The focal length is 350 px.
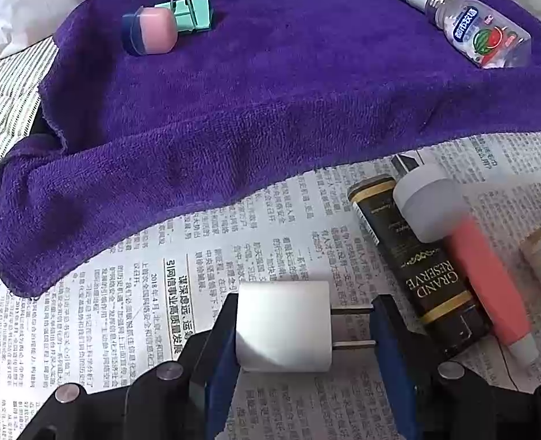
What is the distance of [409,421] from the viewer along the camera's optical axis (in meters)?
0.062

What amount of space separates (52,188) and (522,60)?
0.262 m

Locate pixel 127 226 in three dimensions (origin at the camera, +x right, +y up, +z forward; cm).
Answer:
(-6.3, -0.3, 14.6)

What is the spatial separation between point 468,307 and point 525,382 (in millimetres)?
42

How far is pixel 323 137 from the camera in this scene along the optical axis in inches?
5.61

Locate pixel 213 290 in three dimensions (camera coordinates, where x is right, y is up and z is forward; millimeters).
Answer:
(-23, -27, 134)

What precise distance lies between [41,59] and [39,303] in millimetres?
245

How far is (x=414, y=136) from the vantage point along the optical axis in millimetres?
152

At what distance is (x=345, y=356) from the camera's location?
116mm

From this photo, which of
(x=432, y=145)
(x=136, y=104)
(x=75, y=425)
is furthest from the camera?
(x=136, y=104)

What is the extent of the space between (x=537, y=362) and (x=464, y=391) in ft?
0.256

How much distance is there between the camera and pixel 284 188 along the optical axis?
155 mm

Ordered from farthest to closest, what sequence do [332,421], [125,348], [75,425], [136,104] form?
[136,104] > [125,348] > [332,421] > [75,425]

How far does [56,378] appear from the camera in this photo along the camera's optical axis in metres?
0.116

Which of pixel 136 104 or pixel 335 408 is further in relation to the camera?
pixel 136 104

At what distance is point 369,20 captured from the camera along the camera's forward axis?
22.1 centimetres

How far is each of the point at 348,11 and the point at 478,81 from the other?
0.451 ft

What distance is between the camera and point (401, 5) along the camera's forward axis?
234 mm

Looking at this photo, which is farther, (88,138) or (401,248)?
(88,138)

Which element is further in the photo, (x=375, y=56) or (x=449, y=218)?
(x=375, y=56)

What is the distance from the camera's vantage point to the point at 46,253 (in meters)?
0.133

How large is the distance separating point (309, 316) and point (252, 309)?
0.054 feet

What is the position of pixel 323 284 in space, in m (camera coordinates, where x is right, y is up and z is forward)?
(0.016, -0.020, 0.105)
